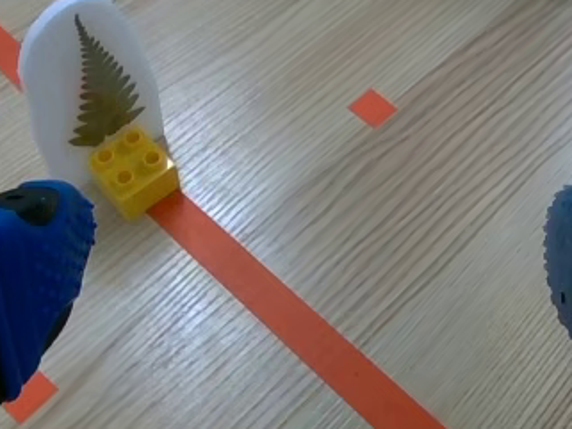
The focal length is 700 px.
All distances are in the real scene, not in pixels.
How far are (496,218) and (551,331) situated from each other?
0.059 m

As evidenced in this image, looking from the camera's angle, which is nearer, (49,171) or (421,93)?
(49,171)

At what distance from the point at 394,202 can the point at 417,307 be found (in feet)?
0.183

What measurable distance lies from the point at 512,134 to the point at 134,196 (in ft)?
0.634

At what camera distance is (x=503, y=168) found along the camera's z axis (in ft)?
1.148

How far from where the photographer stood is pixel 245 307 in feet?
1.024

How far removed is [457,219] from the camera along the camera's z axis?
335 millimetres

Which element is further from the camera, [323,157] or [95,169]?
[323,157]

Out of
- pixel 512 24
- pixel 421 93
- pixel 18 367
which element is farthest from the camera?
pixel 512 24

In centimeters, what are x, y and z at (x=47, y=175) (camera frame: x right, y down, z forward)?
(-12.2, -2.0, 35.2)

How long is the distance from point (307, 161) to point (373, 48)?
88mm

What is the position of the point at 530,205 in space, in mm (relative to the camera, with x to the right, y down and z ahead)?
(117, -4, 338)

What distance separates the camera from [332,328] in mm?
306

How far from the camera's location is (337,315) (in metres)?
0.309

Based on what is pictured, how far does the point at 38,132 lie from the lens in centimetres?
30.4

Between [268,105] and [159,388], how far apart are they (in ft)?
0.527

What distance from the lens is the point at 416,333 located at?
0.305m

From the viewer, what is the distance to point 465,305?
311 mm

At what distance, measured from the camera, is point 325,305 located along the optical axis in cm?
31.2

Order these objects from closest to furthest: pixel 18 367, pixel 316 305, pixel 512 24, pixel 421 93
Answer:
1. pixel 18 367
2. pixel 316 305
3. pixel 421 93
4. pixel 512 24

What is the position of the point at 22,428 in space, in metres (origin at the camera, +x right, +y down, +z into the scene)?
(-0.107, 0.087, 0.284)

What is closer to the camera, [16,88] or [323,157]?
[323,157]

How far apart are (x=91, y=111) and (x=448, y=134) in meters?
0.179
